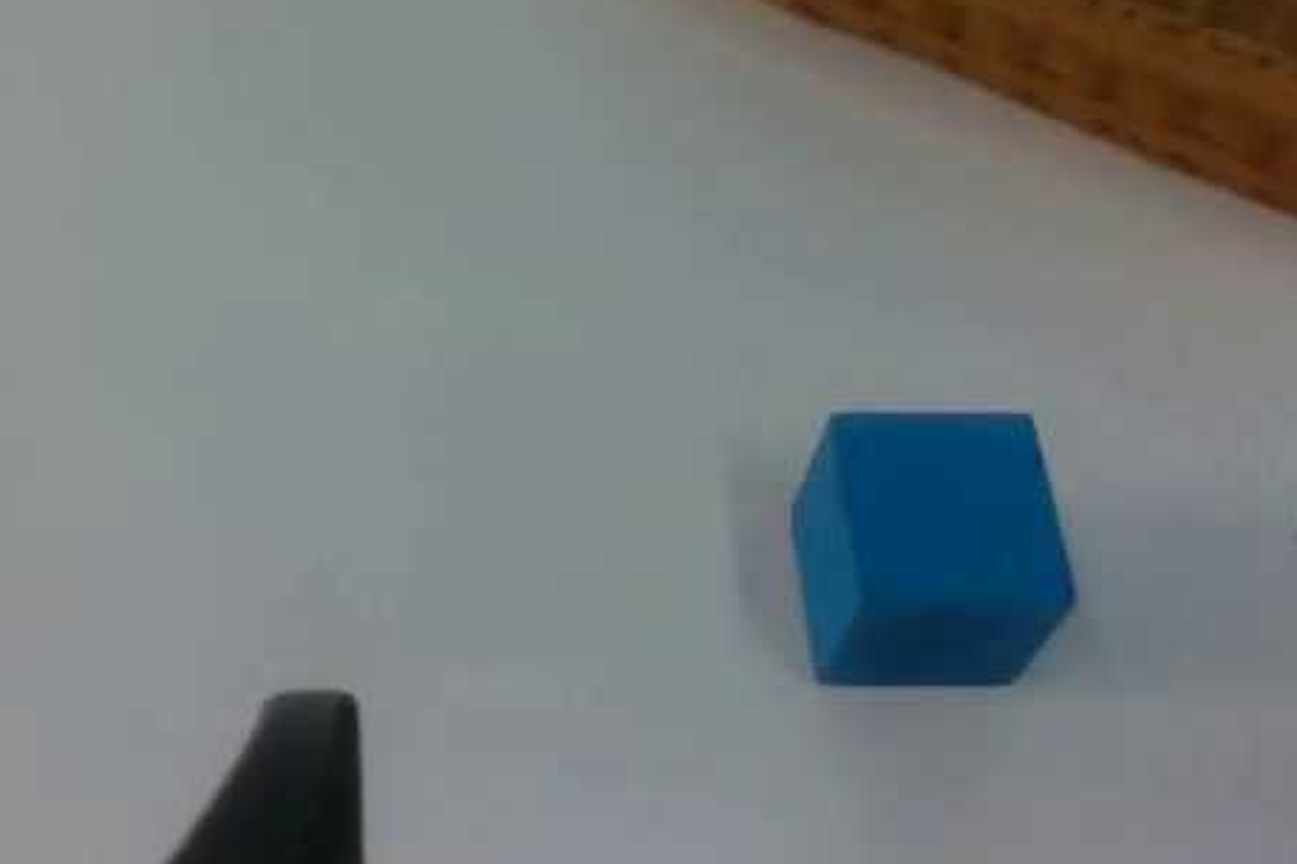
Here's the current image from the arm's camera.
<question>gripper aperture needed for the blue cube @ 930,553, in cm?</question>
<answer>~6.5 cm</answer>
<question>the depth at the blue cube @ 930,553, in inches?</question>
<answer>~15.6 in</answer>
